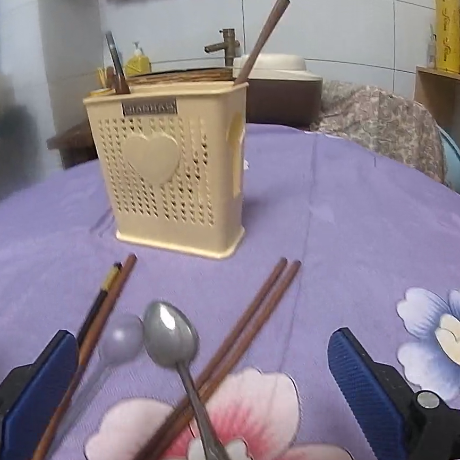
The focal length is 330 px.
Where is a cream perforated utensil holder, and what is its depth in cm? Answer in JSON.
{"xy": [176, 174], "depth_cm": 27.6}
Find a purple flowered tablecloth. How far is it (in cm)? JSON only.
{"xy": [388, 238], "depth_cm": 31.1}
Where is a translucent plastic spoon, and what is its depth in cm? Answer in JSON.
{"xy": [120, 341], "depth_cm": 21.9}
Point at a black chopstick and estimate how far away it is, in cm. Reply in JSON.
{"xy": [93, 311], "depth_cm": 25.1}
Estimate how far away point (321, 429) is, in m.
0.158
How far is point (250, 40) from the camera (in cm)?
105.4
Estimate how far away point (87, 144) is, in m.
0.905
